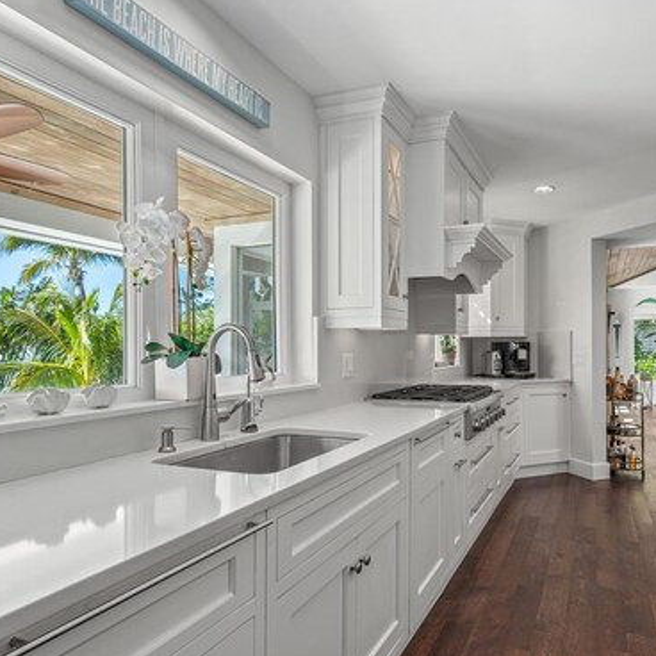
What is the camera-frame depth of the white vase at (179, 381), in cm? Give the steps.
Edge pixels: (154, 378), (204, 378)
True size parallel to the image plane ≈ 16.6 cm
Size in the image = 204 - 154 = 50 px
Focal length ≈ 570 px
Distance from the camera = focal length · true size / size in the image = 570 · 16.6 / 50 = 189.2 cm
